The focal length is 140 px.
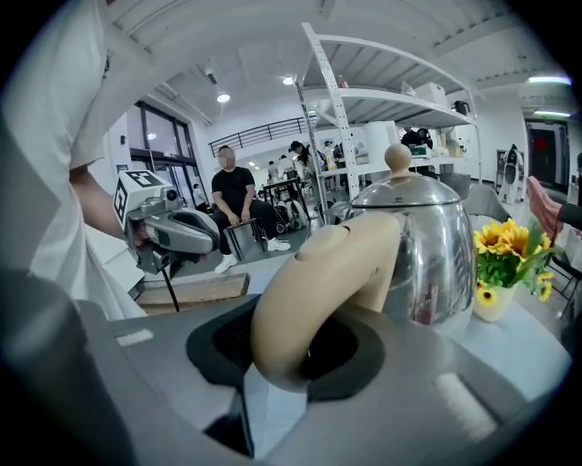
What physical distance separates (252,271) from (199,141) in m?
6.72

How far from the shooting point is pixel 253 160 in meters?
6.26

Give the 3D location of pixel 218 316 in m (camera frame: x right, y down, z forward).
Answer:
(-0.038, 0.048, 0.063)

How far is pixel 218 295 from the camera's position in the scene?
1260mm

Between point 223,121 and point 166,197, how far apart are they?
308.87 inches

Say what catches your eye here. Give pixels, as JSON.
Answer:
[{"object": "handle", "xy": [319, 290]}]

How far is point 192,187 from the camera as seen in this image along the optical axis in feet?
15.27

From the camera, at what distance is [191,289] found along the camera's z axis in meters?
1.43

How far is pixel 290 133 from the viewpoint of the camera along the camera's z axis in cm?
587.7

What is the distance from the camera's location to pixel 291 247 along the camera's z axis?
164.0 cm

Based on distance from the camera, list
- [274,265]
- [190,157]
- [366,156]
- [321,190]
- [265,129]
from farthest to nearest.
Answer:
1. [265,129]
2. [190,157]
3. [274,265]
4. [321,190]
5. [366,156]

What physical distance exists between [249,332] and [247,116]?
7.72 meters

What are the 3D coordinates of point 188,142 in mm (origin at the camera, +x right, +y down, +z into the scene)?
(-4337, -3762, 4647)

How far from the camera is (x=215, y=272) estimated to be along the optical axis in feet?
5.03

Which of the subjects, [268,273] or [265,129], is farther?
[265,129]

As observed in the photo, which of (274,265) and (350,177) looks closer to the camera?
(350,177)

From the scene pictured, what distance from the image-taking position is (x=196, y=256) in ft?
0.64

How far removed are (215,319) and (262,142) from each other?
737.6 cm
